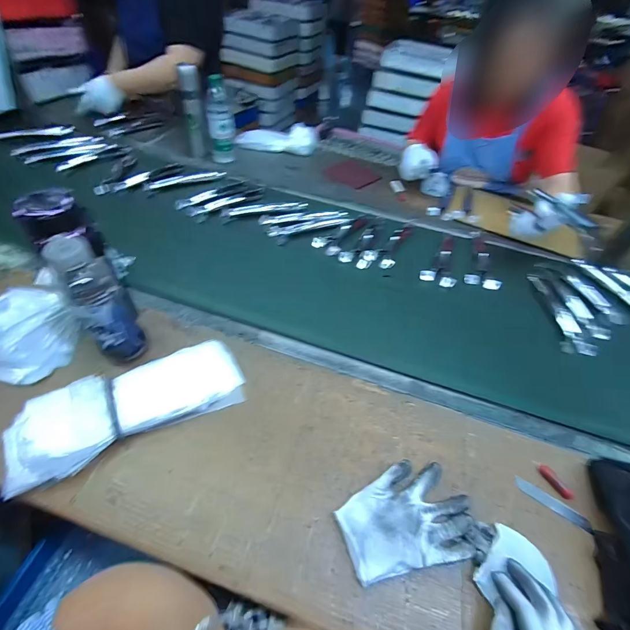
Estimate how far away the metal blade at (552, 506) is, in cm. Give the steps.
Edges: (515, 480), (593, 529)
True size ≈ 13.1 cm
Size in pixels = sqrt((593 - 515)^2 + (529 - 480)^2) = 92 px
Focal length ≈ 320 px
Depth = focal length * true size / size in pixels = 320 * 13.1 / 92 = 45.6 cm
